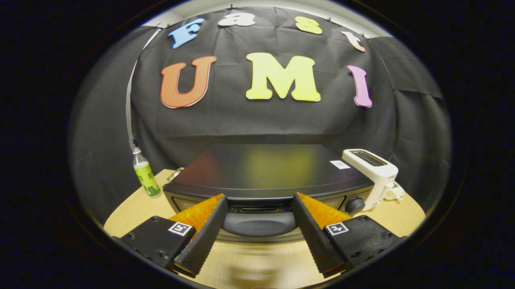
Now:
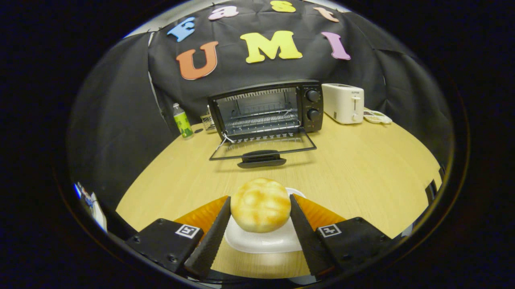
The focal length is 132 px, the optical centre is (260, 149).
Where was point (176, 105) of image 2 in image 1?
[137, 152]
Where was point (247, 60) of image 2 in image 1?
[247, 94]
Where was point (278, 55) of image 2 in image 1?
[291, 93]
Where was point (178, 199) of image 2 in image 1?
out of view
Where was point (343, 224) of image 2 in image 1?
on the gripper
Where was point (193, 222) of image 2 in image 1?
on the gripper
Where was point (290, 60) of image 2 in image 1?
[304, 103]
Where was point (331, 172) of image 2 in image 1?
out of view
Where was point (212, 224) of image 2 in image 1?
on the gripper
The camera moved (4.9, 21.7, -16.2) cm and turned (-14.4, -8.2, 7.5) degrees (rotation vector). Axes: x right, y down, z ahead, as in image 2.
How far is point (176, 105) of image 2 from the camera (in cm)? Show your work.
In image 1: (137, 152)
Lens distortion: too large to triangulate
Estimated depth ≈ 48.3 cm
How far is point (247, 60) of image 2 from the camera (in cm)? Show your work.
In image 1: (247, 94)
Lens distortion: too large to triangulate
Estimated depth ≈ 59.4 cm
